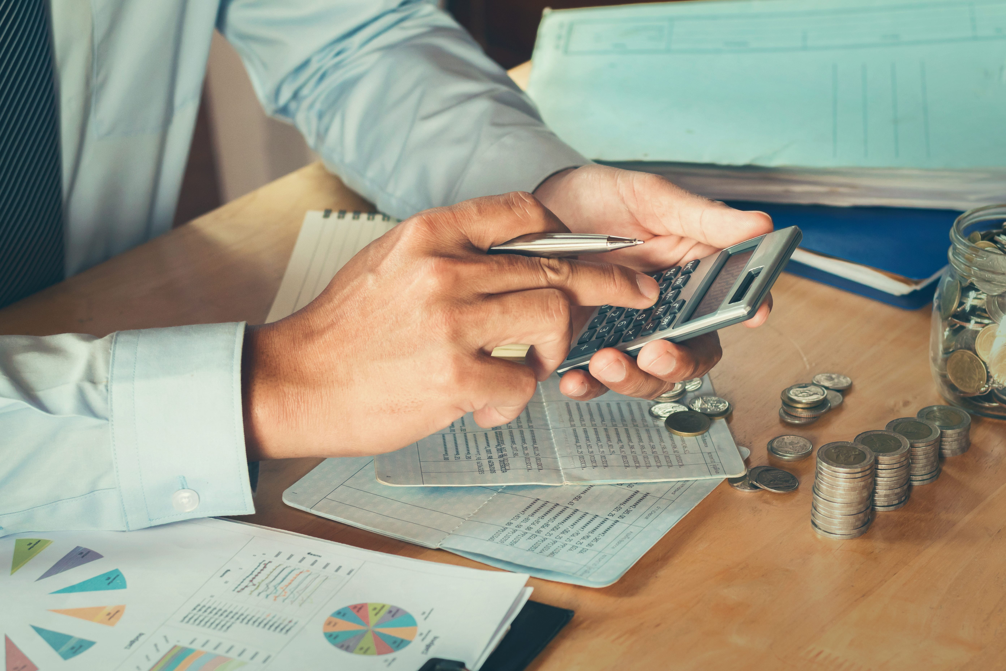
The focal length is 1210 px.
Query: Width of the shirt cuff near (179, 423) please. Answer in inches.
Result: About 2.1 in.
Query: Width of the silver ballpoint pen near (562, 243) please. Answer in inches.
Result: About 0.4 in.
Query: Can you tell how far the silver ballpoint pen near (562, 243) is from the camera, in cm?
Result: About 51.6 cm.
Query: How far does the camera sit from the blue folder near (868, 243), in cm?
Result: About 66.8 cm.
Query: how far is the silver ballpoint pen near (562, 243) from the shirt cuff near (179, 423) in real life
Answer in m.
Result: About 0.176 m.
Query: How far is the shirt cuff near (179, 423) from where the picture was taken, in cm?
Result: About 49.6 cm.
